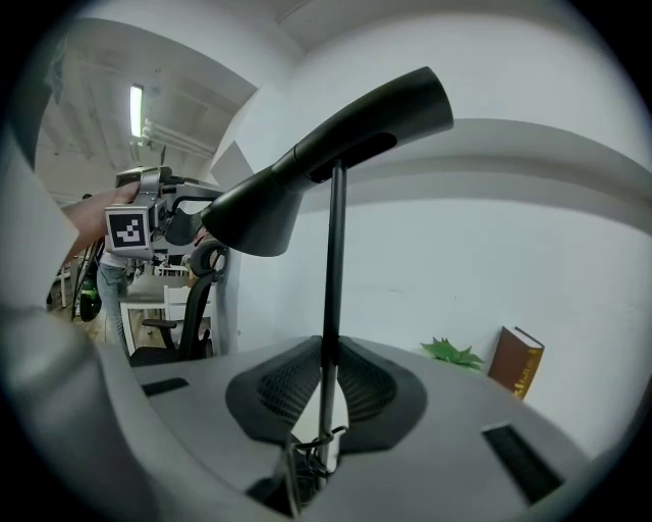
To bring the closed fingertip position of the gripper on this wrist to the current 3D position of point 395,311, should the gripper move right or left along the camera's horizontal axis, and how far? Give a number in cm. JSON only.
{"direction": "right", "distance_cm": 20.9}

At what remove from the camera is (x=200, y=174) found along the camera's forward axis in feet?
7.725

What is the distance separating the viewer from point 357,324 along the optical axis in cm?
48.1

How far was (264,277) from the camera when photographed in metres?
0.694

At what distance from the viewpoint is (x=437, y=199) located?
38.4 centimetres

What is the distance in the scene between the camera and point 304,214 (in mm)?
680

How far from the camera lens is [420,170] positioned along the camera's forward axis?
414 mm

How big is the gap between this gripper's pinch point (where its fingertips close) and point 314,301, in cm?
49.9

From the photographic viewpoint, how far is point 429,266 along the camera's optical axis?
38.6 cm

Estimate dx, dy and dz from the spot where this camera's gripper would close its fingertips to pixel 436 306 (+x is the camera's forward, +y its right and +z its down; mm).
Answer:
(255, 306, 77)

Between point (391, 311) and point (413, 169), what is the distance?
1.509 feet

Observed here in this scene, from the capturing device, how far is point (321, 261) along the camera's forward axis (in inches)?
23.41

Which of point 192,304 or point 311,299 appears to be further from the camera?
point 311,299

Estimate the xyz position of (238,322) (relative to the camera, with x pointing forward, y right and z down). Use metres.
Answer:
(0.593, -0.388, 0.279)

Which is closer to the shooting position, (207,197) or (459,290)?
(207,197)

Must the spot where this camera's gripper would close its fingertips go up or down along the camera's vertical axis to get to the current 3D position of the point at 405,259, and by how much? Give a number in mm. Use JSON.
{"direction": "up", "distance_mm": 52}

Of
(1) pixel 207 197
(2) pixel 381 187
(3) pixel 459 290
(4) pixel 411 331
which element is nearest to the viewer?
(1) pixel 207 197

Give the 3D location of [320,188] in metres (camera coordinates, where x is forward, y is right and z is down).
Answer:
(0.643, -0.031, -0.314)

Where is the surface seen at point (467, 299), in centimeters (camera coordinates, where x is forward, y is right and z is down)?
(31.9, 37.0, 10.7)

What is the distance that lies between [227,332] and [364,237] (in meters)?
0.776

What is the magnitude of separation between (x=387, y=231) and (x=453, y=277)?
0.770ft

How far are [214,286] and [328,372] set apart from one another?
968 mm

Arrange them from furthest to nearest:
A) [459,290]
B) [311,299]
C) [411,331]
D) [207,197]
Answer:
1. [311,299]
2. [411,331]
3. [459,290]
4. [207,197]

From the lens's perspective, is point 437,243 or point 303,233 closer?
point 437,243

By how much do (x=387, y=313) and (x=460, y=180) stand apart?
0.463 metres

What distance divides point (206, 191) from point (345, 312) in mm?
498

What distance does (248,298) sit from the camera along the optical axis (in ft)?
2.066
